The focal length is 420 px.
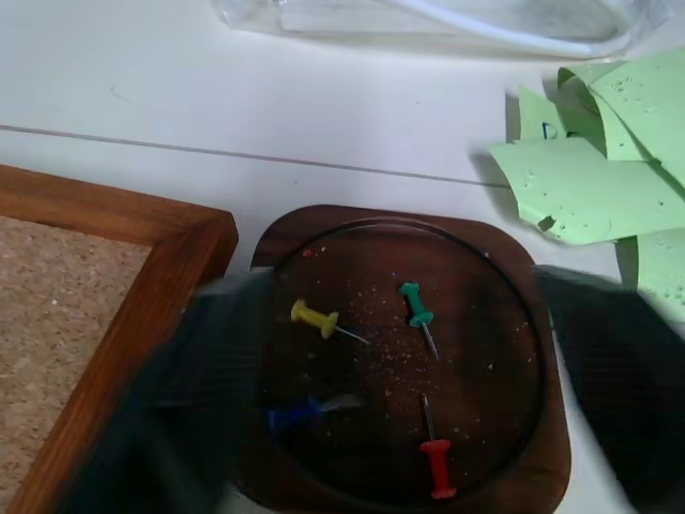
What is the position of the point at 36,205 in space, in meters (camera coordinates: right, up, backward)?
(-0.102, 0.018, -0.142)

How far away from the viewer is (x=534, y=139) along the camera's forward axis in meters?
0.176

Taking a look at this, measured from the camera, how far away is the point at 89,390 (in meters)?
0.111

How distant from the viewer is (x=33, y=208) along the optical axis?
0.141 meters

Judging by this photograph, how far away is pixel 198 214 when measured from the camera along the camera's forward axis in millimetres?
141

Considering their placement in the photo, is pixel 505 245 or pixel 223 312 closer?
pixel 223 312

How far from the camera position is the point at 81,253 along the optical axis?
0.135 metres

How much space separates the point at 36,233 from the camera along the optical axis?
0.451 ft

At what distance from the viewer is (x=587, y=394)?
0.257 ft

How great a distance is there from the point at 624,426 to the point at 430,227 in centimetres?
9.2

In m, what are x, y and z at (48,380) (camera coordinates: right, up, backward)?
(-0.078, -0.034, -0.113)

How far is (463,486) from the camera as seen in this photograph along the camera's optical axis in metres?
0.110

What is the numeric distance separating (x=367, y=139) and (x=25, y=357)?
0.477 ft

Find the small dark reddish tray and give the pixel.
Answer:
(514,278)

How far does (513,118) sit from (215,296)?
0.178 metres

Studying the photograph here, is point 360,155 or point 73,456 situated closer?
point 73,456

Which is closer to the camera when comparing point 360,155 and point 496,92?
point 360,155

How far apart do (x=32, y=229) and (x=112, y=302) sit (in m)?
0.042
